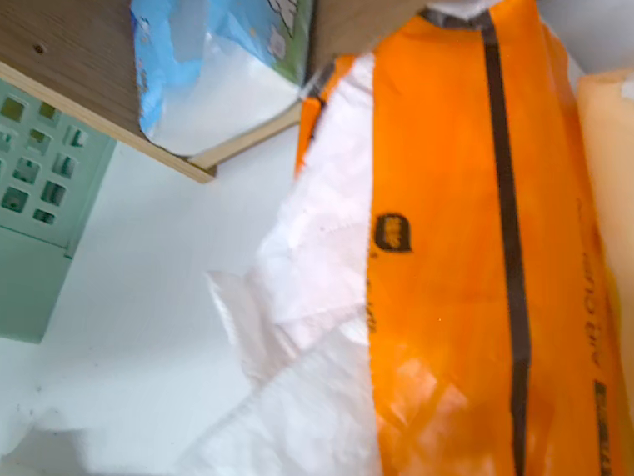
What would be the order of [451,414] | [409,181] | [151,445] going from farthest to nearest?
[151,445], [409,181], [451,414]

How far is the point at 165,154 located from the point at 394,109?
0.686 ft

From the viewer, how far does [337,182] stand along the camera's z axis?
0.166m

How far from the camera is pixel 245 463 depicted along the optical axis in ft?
0.395

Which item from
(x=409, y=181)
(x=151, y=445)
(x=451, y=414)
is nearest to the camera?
(x=451, y=414)

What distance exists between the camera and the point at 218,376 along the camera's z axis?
0.299 m

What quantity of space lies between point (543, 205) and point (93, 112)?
246 mm

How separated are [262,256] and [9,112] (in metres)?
0.332

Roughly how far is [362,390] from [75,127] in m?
0.400

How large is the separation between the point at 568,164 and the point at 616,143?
0.046 ft

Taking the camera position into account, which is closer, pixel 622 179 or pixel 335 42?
pixel 622 179

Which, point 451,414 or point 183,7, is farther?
point 183,7

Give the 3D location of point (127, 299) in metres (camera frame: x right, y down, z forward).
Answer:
(-0.117, 0.038, 0.384)

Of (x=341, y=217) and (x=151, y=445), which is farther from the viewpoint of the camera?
(x=151, y=445)

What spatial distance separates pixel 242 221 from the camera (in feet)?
1.074

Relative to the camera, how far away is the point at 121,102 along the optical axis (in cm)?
31.9

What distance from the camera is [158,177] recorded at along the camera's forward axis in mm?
409

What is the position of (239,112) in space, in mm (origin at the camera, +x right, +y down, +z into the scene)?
(-36, -57, 294)

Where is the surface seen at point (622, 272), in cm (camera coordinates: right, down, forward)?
(7.7, 0.8, 13.0)

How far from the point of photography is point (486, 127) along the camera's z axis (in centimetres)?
14.2

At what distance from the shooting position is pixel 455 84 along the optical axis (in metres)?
0.152

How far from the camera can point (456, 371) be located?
0.396ft

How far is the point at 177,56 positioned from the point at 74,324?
0.709 feet
